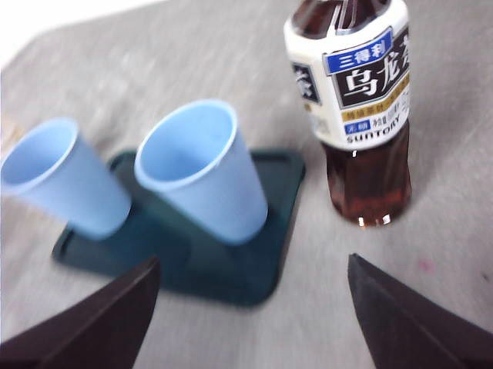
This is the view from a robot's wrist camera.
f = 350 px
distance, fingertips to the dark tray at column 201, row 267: 208 millimeters
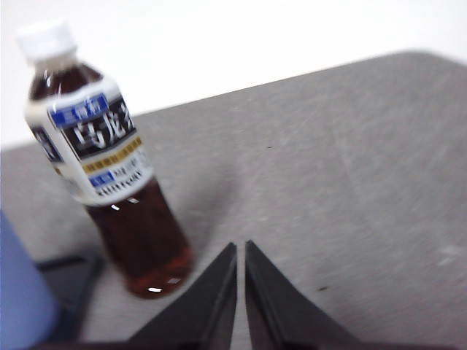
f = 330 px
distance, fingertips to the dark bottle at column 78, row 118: 135 millimeters
